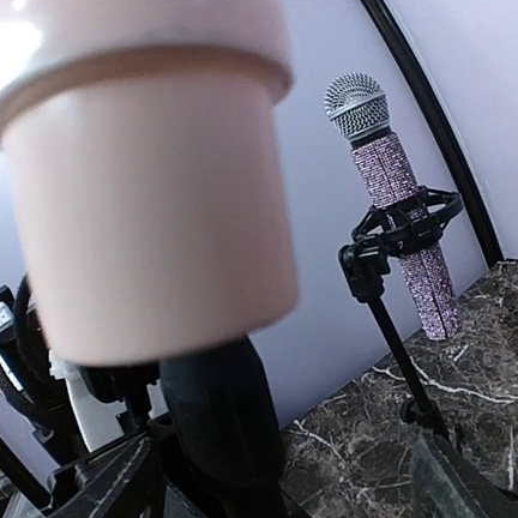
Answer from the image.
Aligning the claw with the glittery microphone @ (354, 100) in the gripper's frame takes 50 mm right and 64 mm up.
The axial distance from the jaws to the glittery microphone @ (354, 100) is 253 mm.
